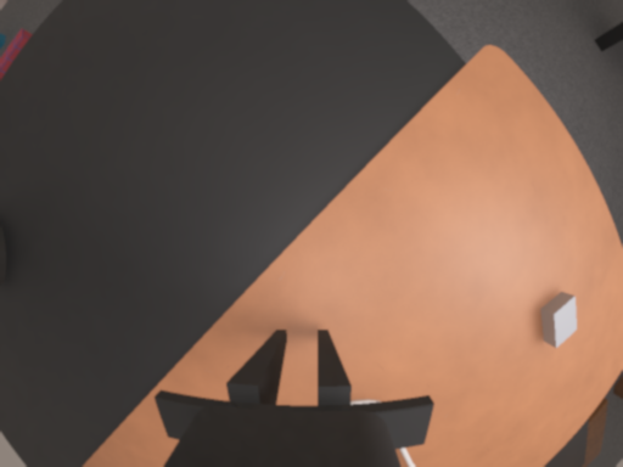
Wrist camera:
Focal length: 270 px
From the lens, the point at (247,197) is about 16 centimetres away.
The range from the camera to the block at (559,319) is 14 centimetres.
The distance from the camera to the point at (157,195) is 16 centimetres.
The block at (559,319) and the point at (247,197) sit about 23 centimetres from each other.
